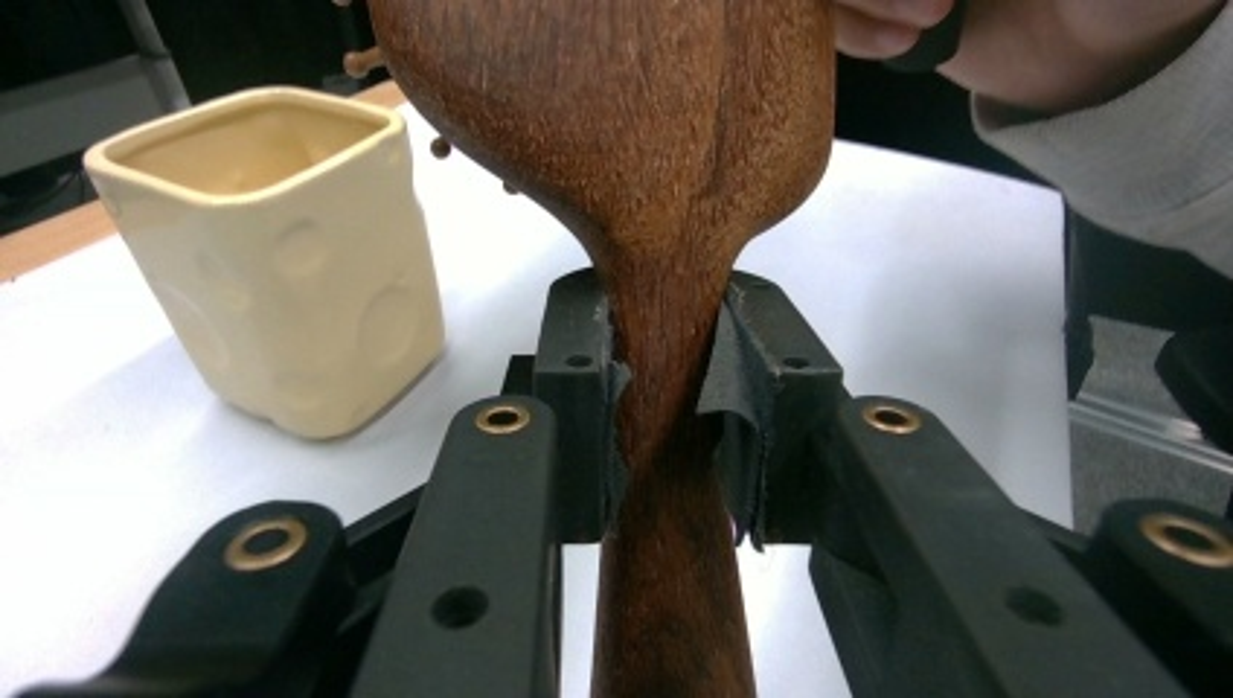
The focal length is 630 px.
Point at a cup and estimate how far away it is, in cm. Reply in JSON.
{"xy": [309, 225], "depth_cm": 19.8}
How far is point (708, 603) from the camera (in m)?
0.09
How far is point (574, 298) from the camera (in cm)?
10.0
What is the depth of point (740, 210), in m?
0.10
